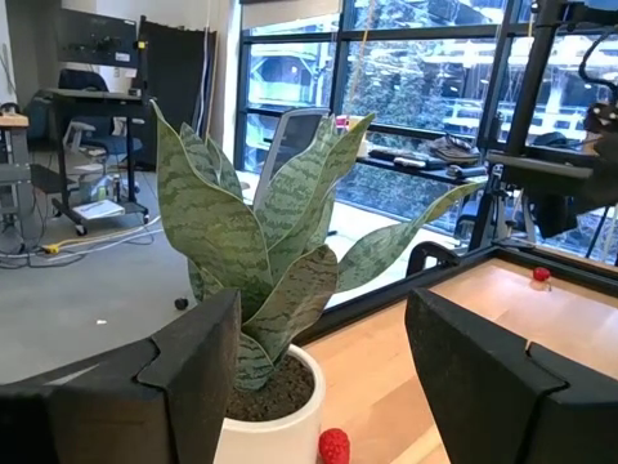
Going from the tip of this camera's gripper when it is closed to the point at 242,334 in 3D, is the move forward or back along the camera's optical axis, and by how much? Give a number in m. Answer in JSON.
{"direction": "forward", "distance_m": 0.116}

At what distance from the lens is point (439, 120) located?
11.599ft

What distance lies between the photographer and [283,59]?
4.41m

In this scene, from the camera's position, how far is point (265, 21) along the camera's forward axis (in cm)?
435.4

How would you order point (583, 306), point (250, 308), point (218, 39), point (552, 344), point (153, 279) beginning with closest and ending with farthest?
point (250, 308) → point (552, 344) → point (583, 306) → point (153, 279) → point (218, 39)

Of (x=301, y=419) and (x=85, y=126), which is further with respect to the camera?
(x=85, y=126)

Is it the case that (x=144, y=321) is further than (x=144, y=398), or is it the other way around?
(x=144, y=321)

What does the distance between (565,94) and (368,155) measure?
1.51 metres

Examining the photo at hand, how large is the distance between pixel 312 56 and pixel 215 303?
14.681 ft

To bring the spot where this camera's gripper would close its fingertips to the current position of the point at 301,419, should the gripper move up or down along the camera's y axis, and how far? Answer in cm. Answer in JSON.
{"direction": "down", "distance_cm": 9.1}

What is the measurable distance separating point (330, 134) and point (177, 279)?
251.3 cm

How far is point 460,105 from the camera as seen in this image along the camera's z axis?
3421 mm

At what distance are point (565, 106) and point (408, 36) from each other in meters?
1.38

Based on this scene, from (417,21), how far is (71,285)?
3.32 meters

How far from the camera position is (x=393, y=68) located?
3.73 m

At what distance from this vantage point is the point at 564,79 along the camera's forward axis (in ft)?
9.90

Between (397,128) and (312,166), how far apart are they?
373.4cm

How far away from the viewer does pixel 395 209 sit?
3564mm

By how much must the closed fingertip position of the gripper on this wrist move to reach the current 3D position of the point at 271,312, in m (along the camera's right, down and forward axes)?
(-0.025, 0.022, 0.105)

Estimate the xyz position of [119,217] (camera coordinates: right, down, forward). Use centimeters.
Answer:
(-155.2, -12.1, 331.9)

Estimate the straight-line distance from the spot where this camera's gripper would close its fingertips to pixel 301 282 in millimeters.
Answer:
90

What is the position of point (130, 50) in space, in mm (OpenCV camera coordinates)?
(-1322, -1339, 3012)

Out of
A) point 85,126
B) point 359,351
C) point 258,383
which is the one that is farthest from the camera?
point 85,126

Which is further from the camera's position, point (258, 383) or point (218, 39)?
point (218, 39)

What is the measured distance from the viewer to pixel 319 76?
4191 mm

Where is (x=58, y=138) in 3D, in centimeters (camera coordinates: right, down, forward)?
(-186.6, -69.5, 299.7)

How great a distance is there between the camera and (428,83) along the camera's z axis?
140.19 inches
